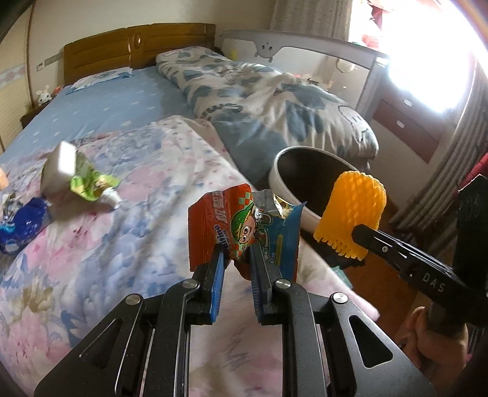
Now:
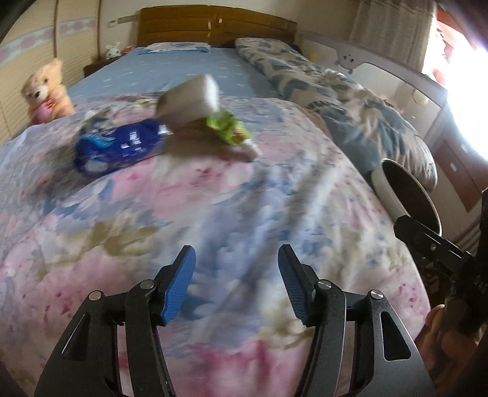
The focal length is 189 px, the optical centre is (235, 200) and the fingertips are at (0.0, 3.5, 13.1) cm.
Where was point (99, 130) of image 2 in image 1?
[11, 214]
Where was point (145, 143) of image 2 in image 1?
[35, 219]
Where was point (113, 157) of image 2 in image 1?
[19, 237]
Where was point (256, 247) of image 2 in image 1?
[110, 296]
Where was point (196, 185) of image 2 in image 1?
[72, 246]
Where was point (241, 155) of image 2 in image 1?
[106, 205]
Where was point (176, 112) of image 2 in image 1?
[49, 185]
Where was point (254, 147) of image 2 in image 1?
[111, 196]
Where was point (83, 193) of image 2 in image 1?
[12, 268]
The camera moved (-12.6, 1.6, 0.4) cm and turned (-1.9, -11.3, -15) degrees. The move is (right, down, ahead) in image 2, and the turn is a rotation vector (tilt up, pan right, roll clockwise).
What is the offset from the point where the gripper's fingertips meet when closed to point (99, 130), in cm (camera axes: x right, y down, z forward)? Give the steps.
Same point in image 1: (11, 214)
Lens distortion: too large to triangulate
Estimated depth ≈ 16.9 cm
Right of the camera ≈ -15.9 cm
Down from the camera ≈ -8.2 cm
From the fingertips = (right, down, depth) − fingertips = (-15.9, -8.2, 16.9) − (0.0, 3.5, 13.1) = (-15.9, -11.7, 3.8) cm
Is that point where the fingertips would close? no
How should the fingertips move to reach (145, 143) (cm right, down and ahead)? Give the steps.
Same point in image 1: (35, 219)
Lens distortion: too large to triangulate
Estimated depth ≈ 17.7 cm
Right of the camera ≈ -9.4 cm
Down from the camera ≈ -6.0 cm
From the fingertips = (right, down, depth) − fingertips = (-9.4, -6.0, 17.7) − (0.0, 3.5, 13.1) = (-9.4, -9.5, 4.6) cm
Is that point where the fingertips would close? no
